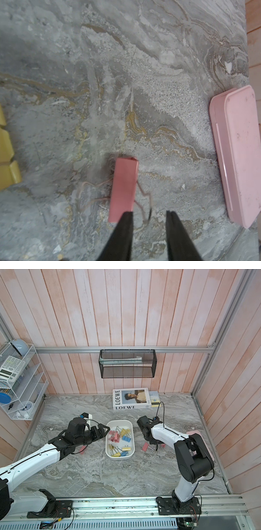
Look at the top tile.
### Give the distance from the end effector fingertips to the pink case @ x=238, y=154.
7 inches

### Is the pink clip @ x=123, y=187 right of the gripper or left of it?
left

